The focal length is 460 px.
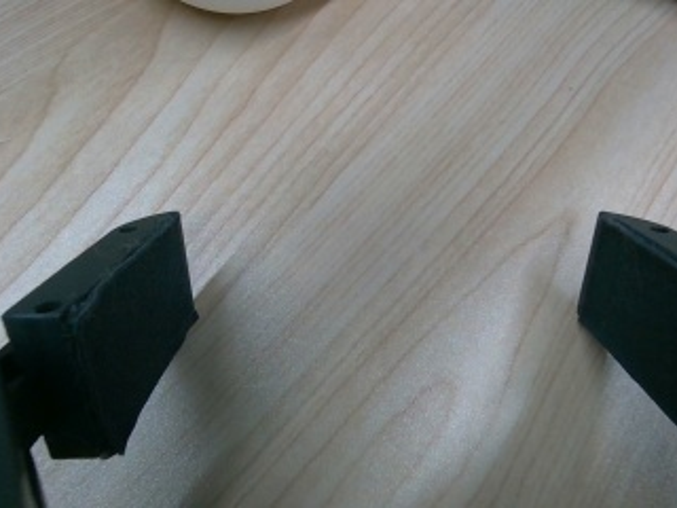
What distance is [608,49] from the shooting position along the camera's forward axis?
126mm

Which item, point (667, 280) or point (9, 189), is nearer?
point (667, 280)

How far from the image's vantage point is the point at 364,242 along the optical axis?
105 mm

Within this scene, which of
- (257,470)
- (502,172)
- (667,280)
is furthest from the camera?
(502,172)

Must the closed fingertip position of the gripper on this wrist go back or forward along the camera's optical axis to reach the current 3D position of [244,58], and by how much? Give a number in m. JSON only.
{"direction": "forward", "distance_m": 0.020}

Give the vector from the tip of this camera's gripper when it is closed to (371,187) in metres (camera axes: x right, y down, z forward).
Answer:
(-0.001, -0.011, 0.003)

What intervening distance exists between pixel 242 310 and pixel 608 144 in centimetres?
9.9

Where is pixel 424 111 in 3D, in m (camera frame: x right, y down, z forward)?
(0.022, -0.037, 0.119)

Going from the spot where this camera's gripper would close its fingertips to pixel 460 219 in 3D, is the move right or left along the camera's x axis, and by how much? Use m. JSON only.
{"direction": "right", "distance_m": 0.019}

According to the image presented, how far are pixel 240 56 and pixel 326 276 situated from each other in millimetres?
69

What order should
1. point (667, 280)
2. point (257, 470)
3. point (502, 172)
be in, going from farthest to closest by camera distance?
point (502, 172), point (257, 470), point (667, 280)

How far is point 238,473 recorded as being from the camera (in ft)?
0.28

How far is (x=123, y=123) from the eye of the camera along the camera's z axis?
0.12 m

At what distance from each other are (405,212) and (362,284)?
0.067 ft

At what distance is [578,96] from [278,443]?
113mm

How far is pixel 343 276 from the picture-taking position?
0.10m

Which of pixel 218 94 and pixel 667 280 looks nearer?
pixel 667 280

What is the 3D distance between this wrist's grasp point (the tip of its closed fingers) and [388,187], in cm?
1.2

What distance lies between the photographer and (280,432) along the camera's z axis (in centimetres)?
8.9

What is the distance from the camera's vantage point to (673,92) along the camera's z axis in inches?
4.70

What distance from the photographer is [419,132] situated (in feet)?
0.38

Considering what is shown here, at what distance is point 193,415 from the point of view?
9.1 cm

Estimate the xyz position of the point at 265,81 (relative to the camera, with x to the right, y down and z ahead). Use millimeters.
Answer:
(-19, -46, 124)

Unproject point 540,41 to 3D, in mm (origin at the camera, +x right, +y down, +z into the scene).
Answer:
(58, -60, 128)

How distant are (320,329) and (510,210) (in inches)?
2.07

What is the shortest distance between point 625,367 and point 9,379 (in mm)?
85

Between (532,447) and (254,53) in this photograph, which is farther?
(254,53)
